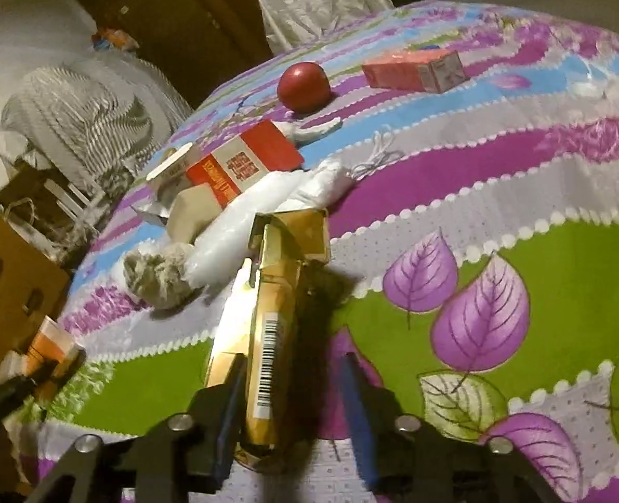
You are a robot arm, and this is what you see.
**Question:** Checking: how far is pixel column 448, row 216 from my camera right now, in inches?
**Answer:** 5.9 in

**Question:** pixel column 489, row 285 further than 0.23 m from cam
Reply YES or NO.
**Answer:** NO

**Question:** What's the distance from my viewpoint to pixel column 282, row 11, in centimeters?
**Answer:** 120.4 cm

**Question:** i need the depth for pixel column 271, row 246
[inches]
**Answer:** 5.0 in

